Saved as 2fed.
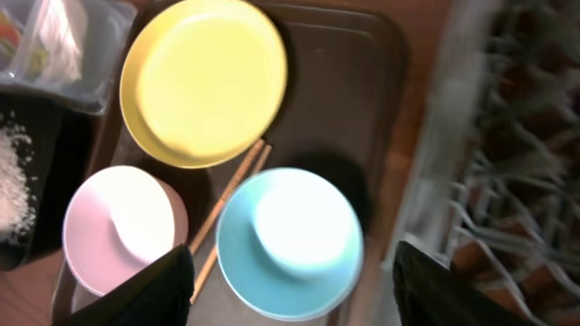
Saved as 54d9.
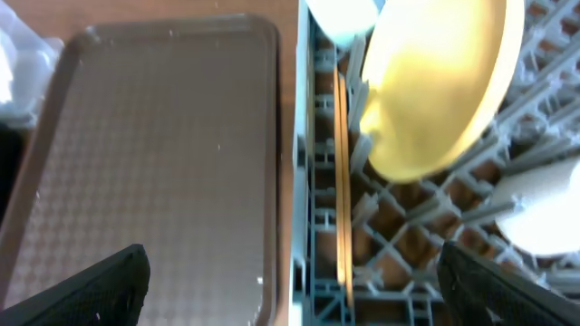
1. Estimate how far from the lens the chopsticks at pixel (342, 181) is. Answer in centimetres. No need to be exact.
~30cm
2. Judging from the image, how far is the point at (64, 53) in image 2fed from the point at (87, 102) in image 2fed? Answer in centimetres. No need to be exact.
~6cm
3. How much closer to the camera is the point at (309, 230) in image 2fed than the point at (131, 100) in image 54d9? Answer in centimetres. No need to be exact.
11cm
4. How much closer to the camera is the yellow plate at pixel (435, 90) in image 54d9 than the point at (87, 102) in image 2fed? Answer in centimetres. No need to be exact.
10cm
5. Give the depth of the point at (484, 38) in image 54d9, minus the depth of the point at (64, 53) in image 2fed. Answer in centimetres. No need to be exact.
-14cm
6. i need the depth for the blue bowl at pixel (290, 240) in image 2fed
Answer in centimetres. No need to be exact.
~28cm
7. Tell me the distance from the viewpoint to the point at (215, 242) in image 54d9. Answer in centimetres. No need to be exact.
~31cm
